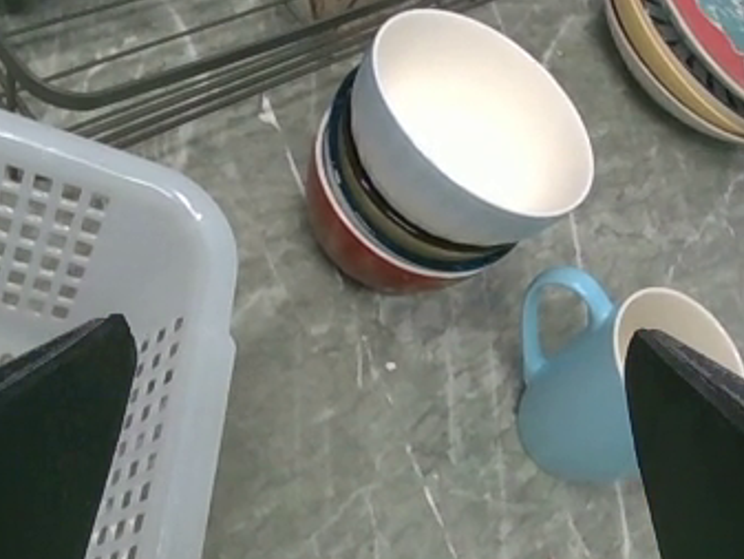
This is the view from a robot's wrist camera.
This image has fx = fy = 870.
The vertical direction in the picture that takes the bowl at pixel (469, 138) to the mug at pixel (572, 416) is down.
Best lateral move for the gripper to clear the bowl at pixel (469, 138): left.
Decreasing the gripper's distance from the mug requires a lateral move to the right.
